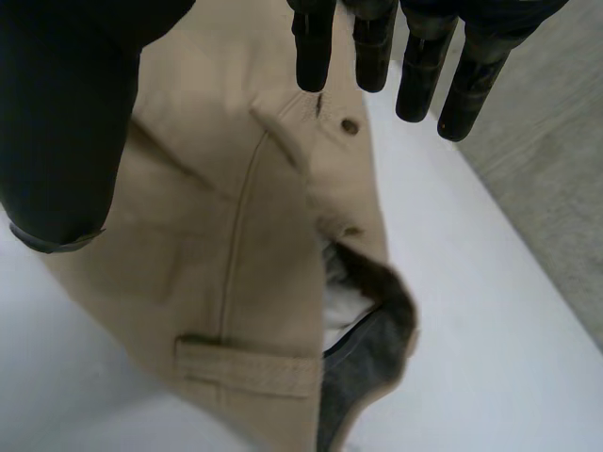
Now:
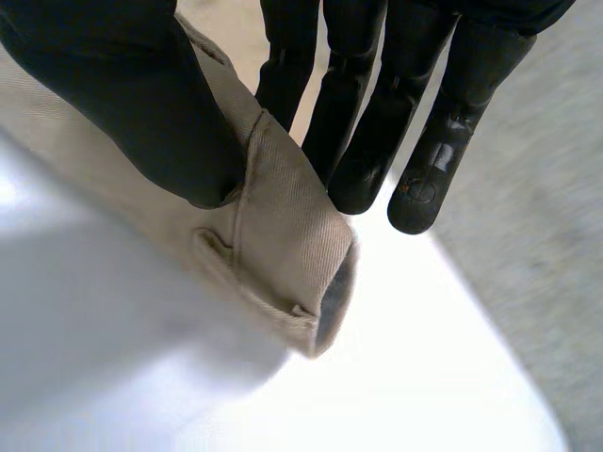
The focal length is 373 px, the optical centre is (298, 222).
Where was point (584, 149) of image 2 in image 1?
out of view
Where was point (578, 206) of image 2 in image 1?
out of view
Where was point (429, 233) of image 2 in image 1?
[589, 339]
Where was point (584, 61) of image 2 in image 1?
out of view
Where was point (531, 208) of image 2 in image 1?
out of view
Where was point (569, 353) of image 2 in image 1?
out of view
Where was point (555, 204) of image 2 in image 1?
out of view
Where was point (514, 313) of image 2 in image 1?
out of view
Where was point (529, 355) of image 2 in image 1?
out of view
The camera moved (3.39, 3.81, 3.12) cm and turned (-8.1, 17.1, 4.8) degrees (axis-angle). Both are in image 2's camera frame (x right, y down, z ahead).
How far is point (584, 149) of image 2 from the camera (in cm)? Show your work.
Same point in image 1: out of view, so can't triangulate
Depth ≈ 49.6 cm
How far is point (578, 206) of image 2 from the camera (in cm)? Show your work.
Same point in image 1: out of view, so can't triangulate
Depth ≈ 51.1 cm
